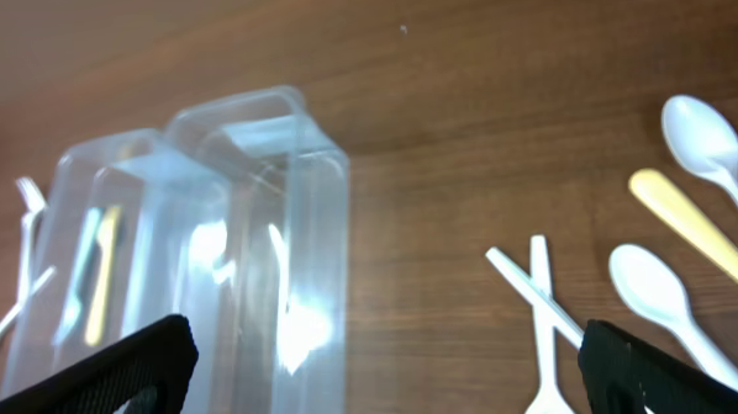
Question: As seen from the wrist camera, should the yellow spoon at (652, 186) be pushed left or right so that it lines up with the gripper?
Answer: Left

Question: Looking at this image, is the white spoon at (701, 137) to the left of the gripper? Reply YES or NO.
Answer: NO

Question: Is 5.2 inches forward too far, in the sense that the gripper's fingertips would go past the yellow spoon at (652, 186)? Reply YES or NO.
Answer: NO

